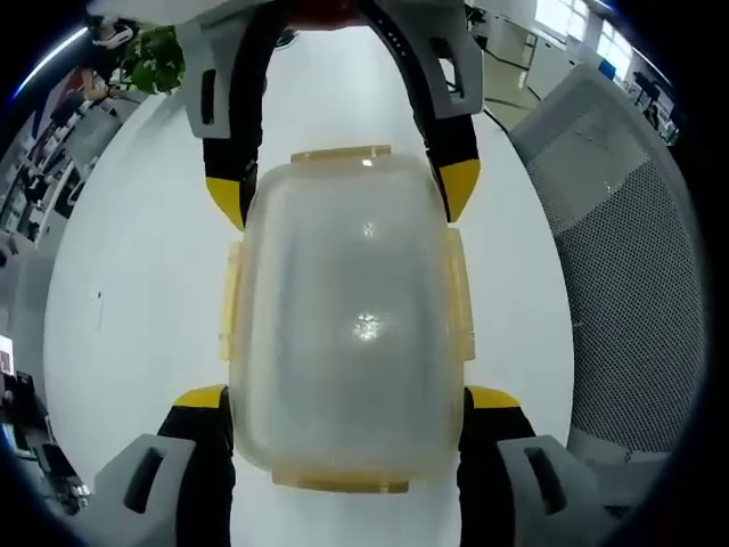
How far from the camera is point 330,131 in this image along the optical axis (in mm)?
239

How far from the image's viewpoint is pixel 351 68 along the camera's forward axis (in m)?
0.300

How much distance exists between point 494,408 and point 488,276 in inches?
4.61

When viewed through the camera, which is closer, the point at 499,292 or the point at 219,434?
the point at 219,434

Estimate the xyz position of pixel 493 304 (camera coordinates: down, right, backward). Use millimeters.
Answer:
(22, 105, -164)

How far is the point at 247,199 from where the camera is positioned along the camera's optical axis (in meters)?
0.121

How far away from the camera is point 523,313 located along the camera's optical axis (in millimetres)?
159

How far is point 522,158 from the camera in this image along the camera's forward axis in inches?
8.86

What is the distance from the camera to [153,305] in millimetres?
191

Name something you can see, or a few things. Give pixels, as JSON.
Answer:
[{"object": "clear plastic food container", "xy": [347, 331]}, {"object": "white table", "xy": [137, 285]}, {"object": "grey mesh chair", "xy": [627, 251]}, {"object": "plant", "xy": [154, 57]}]

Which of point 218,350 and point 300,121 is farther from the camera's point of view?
point 300,121

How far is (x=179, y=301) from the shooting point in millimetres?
189

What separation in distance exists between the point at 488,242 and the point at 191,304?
0.886ft

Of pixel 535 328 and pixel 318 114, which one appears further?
pixel 318 114

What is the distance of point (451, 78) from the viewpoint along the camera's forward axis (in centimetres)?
28.1

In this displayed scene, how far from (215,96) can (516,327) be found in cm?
23.3

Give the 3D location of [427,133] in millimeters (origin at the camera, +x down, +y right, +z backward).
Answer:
(-65, 32, -93)

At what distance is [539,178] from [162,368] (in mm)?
466
